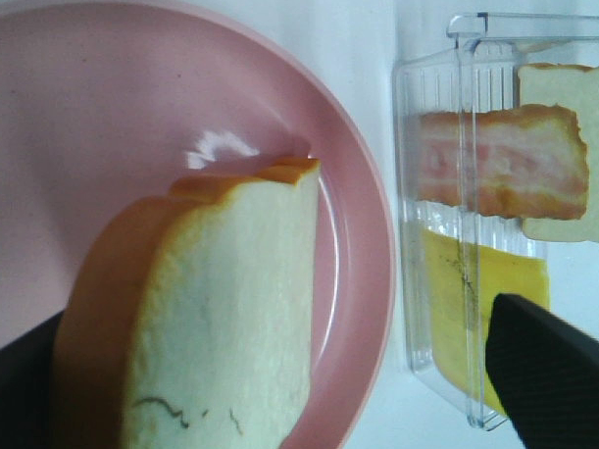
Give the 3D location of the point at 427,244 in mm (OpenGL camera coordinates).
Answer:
(66, -10, -249)

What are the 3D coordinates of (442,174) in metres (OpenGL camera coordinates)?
(0.067, 0.023, -0.228)

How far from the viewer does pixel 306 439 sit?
22.4 cm

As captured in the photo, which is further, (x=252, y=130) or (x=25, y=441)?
(x=252, y=130)

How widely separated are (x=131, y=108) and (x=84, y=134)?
0.018m

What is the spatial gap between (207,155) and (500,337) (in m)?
0.121

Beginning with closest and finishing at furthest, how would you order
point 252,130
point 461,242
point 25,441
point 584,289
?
point 25,441 < point 252,130 < point 461,242 < point 584,289

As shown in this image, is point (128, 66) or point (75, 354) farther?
point (128, 66)

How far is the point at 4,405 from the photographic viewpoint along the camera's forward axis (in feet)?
0.265

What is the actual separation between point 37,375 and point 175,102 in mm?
111

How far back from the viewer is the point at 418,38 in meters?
0.248

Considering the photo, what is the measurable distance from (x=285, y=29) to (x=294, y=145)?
0.169 ft

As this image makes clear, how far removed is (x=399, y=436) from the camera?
0.946 ft

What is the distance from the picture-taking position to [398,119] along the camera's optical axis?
247mm

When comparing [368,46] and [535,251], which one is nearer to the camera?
[368,46]

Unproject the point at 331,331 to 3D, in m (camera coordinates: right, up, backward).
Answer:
(0.015, -0.051, -0.232)

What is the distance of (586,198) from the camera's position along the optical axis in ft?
0.553

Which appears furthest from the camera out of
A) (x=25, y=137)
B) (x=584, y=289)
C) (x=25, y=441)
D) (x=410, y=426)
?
(x=584, y=289)

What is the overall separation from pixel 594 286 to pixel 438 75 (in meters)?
0.187

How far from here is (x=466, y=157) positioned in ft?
0.692

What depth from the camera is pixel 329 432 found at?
223 mm

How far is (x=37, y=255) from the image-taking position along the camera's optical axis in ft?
0.529

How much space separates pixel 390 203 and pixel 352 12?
0.318 feet
